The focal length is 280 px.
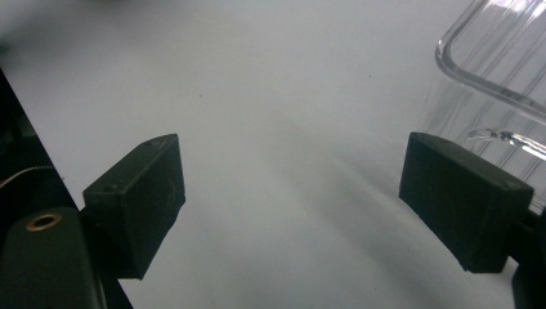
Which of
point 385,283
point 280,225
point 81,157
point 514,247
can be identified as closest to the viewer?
point 514,247

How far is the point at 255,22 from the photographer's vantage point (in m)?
0.208

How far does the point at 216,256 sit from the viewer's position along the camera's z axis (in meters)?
0.150

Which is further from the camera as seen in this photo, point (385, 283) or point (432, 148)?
point (385, 283)

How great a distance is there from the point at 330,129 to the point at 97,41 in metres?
0.236

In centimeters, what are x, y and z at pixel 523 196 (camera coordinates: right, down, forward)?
(5.5, 0.9, 6.0)

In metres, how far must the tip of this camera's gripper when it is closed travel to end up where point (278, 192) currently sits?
0.044

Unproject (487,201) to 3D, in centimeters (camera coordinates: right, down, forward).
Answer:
(4.9, 1.1, 6.3)

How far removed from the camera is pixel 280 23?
0.201m

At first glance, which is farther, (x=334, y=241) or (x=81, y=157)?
(x=81, y=157)

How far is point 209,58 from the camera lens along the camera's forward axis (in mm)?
207

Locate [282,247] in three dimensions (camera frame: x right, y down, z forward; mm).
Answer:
(5, 48, 142)

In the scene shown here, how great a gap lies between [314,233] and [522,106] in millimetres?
117

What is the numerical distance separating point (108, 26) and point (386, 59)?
0.250 m

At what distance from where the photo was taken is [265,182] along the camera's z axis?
0.158m

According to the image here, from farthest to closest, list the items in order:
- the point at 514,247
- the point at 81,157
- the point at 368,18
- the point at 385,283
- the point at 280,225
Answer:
the point at 81,157
the point at 368,18
the point at 280,225
the point at 385,283
the point at 514,247

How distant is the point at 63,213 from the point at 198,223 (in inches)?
3.78

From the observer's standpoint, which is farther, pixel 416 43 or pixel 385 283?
pixel 416 43

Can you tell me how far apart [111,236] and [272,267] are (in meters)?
0.090

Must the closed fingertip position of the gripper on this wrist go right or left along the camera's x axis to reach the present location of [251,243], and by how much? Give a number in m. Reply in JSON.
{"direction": "left", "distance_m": 0.020}

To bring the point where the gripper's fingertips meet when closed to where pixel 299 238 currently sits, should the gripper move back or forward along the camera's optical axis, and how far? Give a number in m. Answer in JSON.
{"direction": "forward", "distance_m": 0.029}

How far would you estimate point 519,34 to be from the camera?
147 millimetres

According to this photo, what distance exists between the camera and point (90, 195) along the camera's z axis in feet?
0.214

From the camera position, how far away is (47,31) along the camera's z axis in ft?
0.945

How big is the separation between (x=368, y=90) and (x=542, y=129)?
0.080 m

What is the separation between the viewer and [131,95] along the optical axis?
0.710 feet

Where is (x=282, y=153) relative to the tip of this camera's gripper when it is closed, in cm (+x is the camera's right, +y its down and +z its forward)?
(-0.3, -0.7, 4.9)
